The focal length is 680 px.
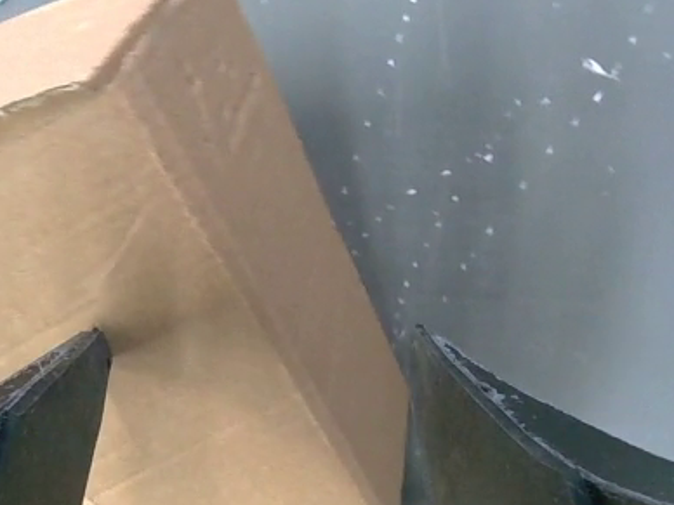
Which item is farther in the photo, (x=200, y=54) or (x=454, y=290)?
(x=454, y=290)

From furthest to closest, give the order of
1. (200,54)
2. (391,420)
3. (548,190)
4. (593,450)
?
(548,190) → (391,420) → (200,54) → (593,450)

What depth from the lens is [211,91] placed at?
0.518 feet

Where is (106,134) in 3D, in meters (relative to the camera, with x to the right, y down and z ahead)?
(-0.044, -0.023, 0.127)

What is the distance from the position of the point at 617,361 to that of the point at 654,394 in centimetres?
1.5

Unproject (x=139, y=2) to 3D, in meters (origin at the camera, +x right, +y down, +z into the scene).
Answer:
(-0.044, -0.056, 0.148)

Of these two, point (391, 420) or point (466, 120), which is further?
point (466, 120)

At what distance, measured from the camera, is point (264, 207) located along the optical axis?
0.568 ft

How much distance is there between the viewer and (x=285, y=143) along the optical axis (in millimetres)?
197

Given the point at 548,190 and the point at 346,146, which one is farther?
the point at 346,146

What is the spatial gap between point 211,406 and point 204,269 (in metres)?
0.044

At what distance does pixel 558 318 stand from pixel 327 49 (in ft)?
0.511

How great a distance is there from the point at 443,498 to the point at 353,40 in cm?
23.0

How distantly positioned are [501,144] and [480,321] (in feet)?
0.225

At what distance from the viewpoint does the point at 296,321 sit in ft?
0.575

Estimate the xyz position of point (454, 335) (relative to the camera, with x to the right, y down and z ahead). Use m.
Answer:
(0.045, 0.032, 0.268)

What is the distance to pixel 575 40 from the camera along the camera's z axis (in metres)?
0.261

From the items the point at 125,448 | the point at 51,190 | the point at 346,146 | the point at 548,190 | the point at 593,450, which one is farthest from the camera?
the point at 346,146

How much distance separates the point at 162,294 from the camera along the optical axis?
150mm

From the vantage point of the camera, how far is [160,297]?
0.494ft

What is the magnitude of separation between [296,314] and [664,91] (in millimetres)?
159

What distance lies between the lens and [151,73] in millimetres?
135

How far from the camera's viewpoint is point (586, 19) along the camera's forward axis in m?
0.260
